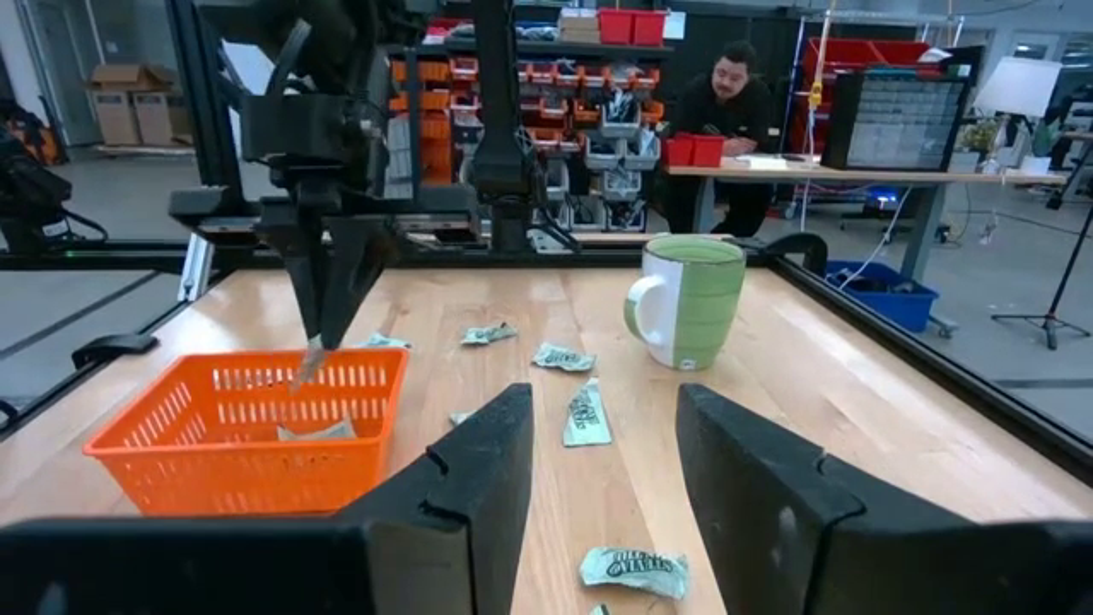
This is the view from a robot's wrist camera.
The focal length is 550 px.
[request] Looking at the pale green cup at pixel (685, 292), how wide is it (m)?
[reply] ~0.091 m
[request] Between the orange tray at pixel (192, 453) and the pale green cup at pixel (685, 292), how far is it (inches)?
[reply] ~13.9 in
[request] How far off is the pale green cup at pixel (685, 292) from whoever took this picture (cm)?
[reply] ~45.2 cm
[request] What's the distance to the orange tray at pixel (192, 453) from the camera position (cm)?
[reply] ~27.9 cm
